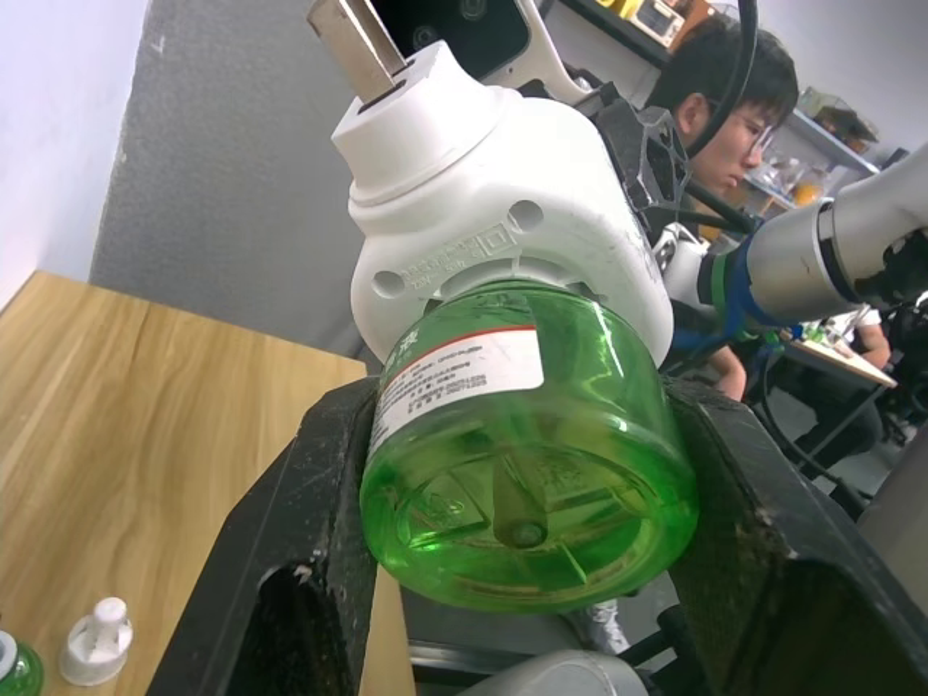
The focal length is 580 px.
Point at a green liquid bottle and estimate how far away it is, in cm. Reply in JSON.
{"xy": [529, 442], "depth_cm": 6.4}
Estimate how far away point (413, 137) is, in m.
0.088
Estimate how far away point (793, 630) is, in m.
0.059
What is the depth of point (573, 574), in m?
0.079
